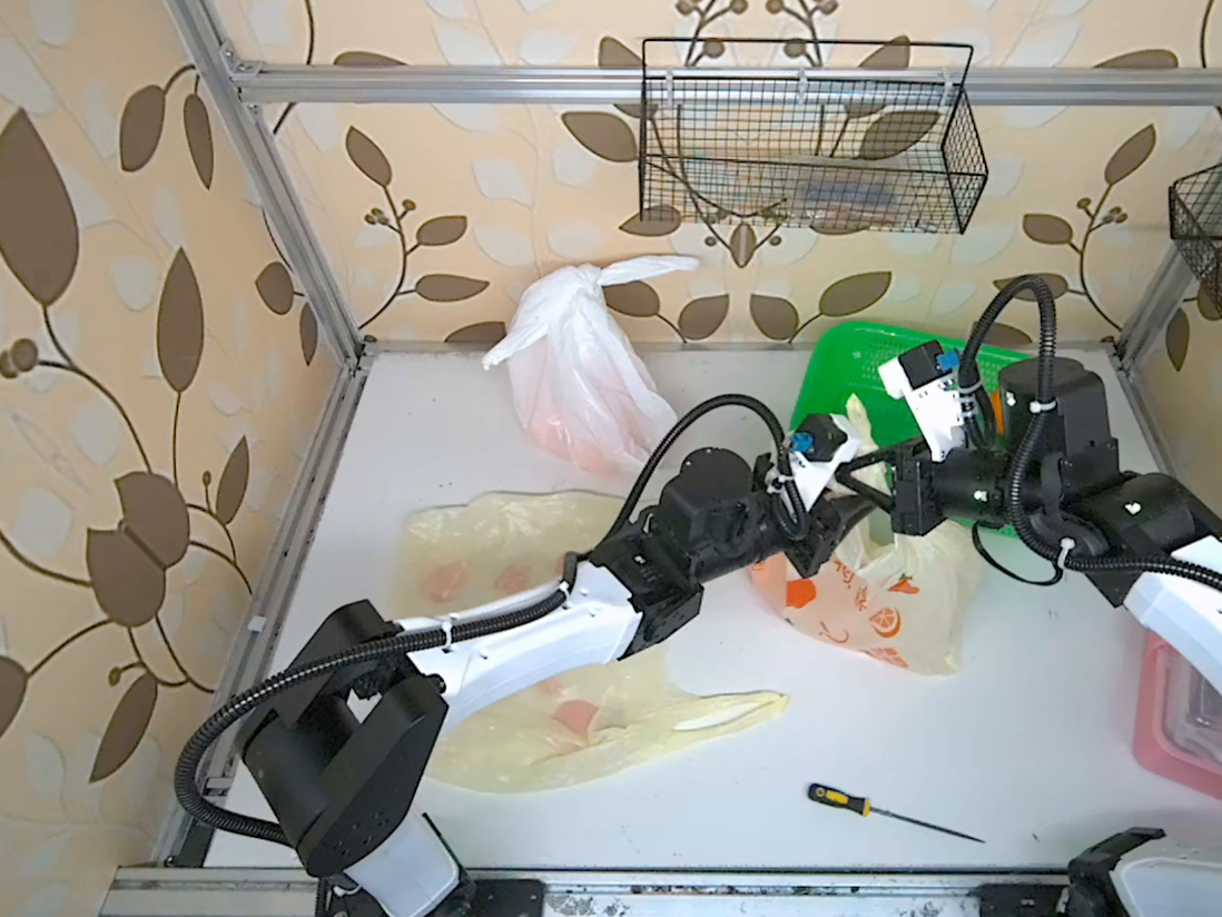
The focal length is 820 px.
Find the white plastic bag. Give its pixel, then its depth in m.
(589, 398), 1.002 m
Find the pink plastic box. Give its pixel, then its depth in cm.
(1180, 735), 78.6 cm
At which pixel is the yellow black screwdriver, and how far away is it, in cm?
(835, 797), 82.0 cm
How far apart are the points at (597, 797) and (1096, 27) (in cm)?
97.7
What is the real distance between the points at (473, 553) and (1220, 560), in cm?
76.4
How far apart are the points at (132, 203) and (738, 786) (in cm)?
83.6
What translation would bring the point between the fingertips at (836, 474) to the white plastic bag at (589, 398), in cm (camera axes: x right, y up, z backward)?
-25.4, 7.8, -27.0
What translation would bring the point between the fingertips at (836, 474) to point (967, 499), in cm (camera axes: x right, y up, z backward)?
8.3, -1.3, 10.2
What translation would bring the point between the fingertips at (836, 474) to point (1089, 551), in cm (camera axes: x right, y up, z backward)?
12.5, -3.8, 20.6
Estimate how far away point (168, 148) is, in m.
0.86
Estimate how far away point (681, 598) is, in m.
0.63
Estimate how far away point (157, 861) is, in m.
0.84
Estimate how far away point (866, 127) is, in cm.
97.3
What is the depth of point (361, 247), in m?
1.13
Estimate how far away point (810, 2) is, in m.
0.88
